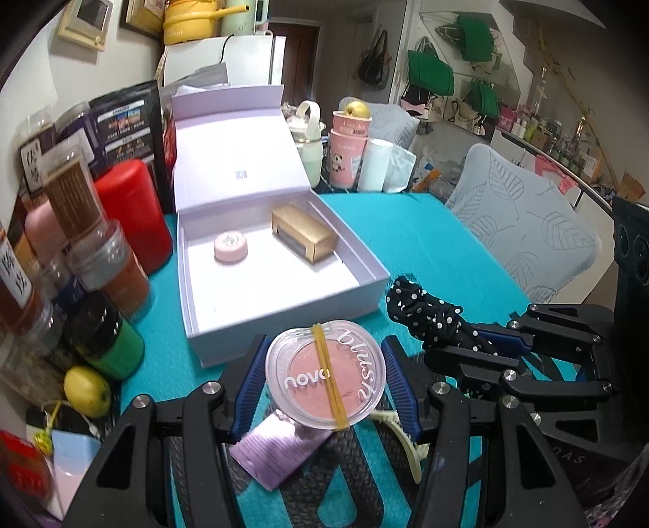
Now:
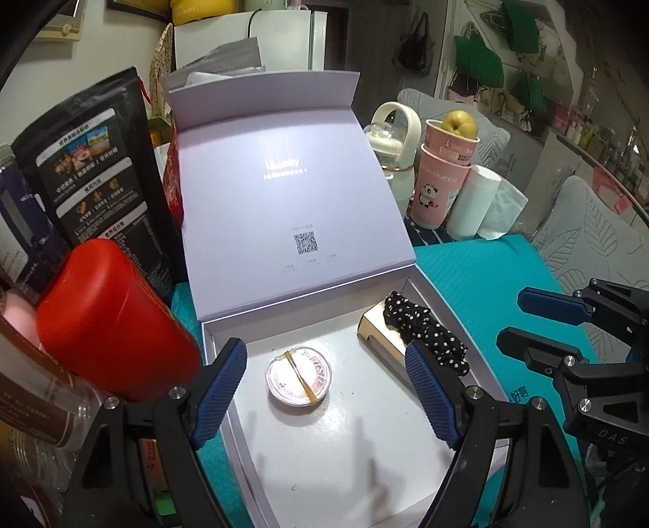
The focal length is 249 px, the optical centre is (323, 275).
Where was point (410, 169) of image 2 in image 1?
[316, 141]
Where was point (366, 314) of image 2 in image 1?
[273, 211]
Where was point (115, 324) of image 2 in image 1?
[138, 189]
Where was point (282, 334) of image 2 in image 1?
[225, 232]
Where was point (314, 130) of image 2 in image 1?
[254, 121]
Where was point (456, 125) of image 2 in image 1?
[350, 110]
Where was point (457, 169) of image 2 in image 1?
[355, 140]
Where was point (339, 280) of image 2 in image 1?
[258, 193]
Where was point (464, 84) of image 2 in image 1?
[416, 94]
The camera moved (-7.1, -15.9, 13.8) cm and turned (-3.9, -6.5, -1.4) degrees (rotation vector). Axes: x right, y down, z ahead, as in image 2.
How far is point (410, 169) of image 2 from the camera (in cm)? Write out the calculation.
Match in image 1: (316, 141)
Lens distortion: too large to triangulate
Estimated depth ≈ 29.3 cm
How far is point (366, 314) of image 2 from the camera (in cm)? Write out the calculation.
Match in image 1: (273, 211)
Lens distortion: small
Corrected for the turn = (273, 211) rotated by (3.9, 6.5, 1.4) degrees = (303, 193)
Parallax in y = 193 − 314 = -121 px
Pixels from centre = 193 − 275 = -82 px
Depth = (focal length × move down − pixels from centre × move ahead) ÷ parallax = (249 × (-15.9) − (-82) × 13.8) ÷ (-121) = (-3959.1 − (-1131.6)) ÷ (-121) = -2827.5 ÷ (-121) = 23.4 cm
